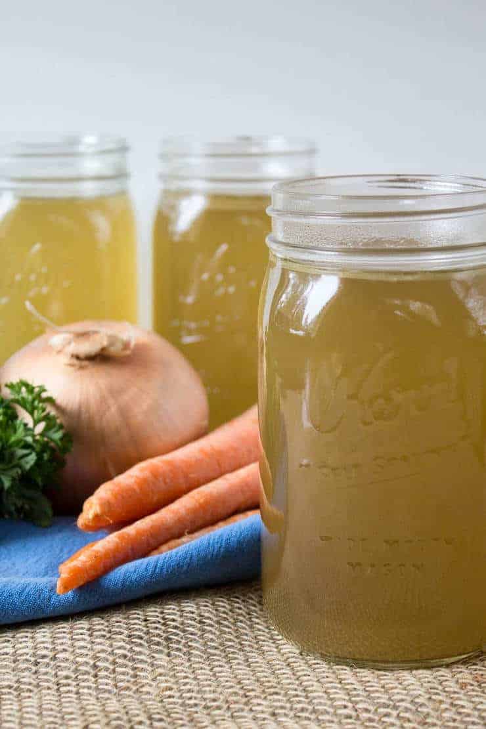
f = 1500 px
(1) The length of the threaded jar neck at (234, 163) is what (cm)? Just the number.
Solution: 8.4
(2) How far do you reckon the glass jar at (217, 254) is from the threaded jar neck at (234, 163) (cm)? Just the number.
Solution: 5.2
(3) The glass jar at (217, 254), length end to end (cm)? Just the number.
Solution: 15.5
